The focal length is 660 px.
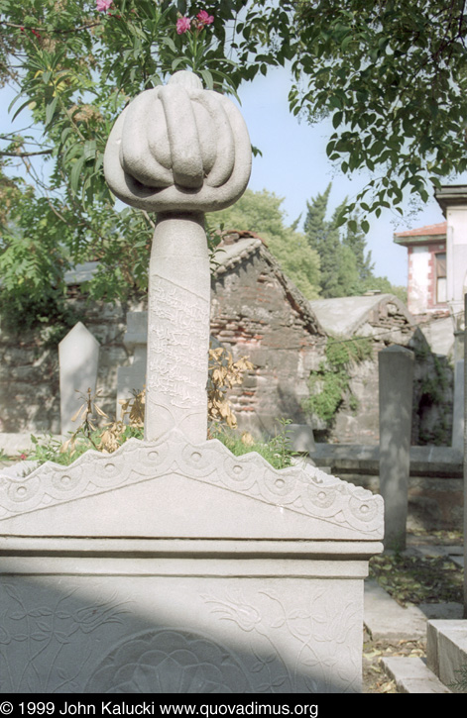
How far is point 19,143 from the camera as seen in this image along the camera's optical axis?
714 cm

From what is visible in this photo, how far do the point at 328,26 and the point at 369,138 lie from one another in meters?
0.93

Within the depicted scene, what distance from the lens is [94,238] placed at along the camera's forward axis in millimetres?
7340

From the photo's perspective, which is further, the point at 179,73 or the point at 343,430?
the point at 343,430

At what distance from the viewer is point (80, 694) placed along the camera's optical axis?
2.18 m

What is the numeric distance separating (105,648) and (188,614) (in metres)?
0.29

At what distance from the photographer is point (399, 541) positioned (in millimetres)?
6102

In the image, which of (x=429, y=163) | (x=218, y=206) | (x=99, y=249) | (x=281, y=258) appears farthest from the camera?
(x=281, y=258)

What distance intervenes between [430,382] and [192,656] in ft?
47.5

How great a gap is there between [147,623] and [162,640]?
0.24 ft

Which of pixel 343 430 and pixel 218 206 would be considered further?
pixel 343 430

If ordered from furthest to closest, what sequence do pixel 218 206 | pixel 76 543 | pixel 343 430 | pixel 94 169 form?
1. pixel 343 430
2. pixel 94 169
3. pixel 218 206
4. pixel 76 543

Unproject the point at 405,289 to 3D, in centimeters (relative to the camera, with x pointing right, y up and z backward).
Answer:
(1239, 501, -4775)

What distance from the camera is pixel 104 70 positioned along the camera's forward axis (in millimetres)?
5672

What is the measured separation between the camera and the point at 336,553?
2229 mm

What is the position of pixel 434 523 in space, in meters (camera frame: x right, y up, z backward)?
(2.23, -1.83, -7.34)

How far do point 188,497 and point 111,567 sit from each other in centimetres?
35

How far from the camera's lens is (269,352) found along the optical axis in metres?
12.7

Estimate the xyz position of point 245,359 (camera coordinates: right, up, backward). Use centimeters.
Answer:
(6, 0, -311)

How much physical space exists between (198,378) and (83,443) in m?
0.69

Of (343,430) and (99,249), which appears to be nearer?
(99,249)

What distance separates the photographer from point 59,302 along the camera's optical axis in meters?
11.0

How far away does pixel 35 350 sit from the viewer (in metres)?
11.1
